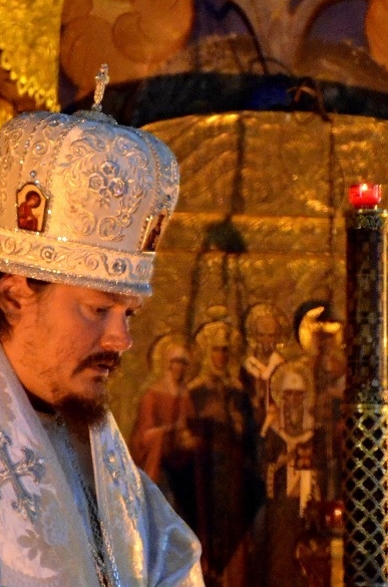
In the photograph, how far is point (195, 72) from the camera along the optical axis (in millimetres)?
7404

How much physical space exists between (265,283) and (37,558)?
379cm

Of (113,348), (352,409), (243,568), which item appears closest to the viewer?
(113,348)

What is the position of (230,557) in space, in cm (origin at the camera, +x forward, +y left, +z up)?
(709, -12, -89)

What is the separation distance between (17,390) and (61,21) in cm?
371

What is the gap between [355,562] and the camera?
591cm

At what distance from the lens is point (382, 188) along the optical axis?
7198 mm

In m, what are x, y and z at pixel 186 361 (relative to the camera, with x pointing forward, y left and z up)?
(7.14, 0.02, -0.23)

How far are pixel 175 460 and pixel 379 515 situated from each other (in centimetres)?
133

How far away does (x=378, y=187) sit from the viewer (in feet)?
20.0

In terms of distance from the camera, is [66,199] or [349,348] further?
[349,348]

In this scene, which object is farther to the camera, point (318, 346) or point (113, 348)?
point (318, 346)

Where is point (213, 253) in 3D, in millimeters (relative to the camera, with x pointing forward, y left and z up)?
(7194, -65, 138)

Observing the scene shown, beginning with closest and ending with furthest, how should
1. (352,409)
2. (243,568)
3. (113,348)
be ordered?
(113,348) < (352,409) < (243,568)

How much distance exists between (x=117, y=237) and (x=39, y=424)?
359 millimetres

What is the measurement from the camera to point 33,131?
144 inches

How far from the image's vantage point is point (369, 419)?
19.5 feet

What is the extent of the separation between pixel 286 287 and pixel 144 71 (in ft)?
2.98

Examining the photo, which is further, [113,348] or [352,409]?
[352,409]

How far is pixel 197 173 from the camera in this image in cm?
717

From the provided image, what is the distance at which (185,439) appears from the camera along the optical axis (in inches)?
281

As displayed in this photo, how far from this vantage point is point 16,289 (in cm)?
361

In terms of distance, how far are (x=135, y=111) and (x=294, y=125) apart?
0.56m
